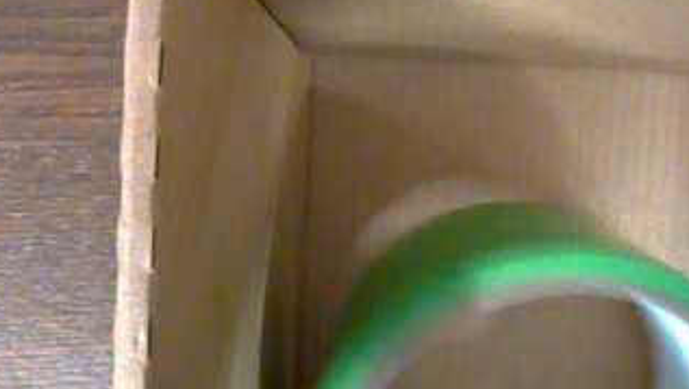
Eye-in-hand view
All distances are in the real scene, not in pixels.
Going straight from pixel column 257, row 135 to pixel column 233, row 379 covers 42 mm.
From the lens, pixel column 7, row 31 is about 190 mm away.
The depth at pixel column 105, row 303 is 188 mm.
The depth of pixel column 257, row 135 is 128 mm.
The z-distance from the camera to pixel column 233, row 379 is 119 mm.
The z-distance from the camera to pixel column 498, row 135 is 174 mm.
Between pixel column 368, row 151 and pixel column 153, row 144, the one that lies farther from the camera is pixel column 368, row 151.
In the real scene, pixel column 498, row 135 and pixel column 153, row 144 are separated by 110 mm, point to point.
